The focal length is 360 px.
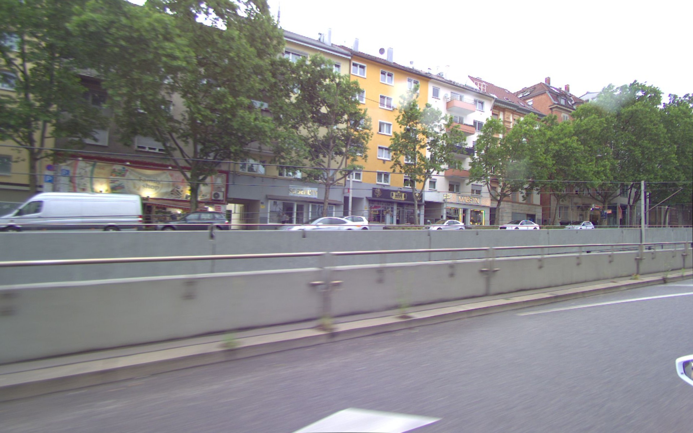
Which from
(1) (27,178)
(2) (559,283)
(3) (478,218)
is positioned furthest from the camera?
(3) (478,218)

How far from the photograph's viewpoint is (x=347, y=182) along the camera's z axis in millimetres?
37963

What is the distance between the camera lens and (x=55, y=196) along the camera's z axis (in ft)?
63.6

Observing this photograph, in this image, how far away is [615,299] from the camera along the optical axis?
6945 mm

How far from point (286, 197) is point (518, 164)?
23.9 metres

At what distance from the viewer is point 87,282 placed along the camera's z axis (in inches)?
415

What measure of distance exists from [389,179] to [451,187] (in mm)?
9596

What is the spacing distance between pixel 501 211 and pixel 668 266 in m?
39.5

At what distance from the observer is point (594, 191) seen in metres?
53.6

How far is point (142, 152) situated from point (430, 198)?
32498 millimetres

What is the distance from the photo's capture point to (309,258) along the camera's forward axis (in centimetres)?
1412

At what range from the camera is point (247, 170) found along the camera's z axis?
3297cm

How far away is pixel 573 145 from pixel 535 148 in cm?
562

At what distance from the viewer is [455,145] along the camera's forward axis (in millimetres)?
37065

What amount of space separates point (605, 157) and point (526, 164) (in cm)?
1299

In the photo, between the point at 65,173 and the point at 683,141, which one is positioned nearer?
the point at 65,173

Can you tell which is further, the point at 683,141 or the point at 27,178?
the point at 683,141

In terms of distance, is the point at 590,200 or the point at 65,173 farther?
the point at 590,200

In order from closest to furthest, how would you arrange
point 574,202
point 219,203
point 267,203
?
1. point 219,203
2. point 267,203
3. point 574,202

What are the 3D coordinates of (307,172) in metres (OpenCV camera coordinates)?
(-3.49, -3.76, 29.58)

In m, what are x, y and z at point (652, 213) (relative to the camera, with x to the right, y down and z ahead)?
(59.94, -1.00, 70.20)

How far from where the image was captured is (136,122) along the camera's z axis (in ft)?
67.9

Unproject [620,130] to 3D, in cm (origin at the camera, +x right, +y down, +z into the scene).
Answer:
(3493, -1092, 4570)
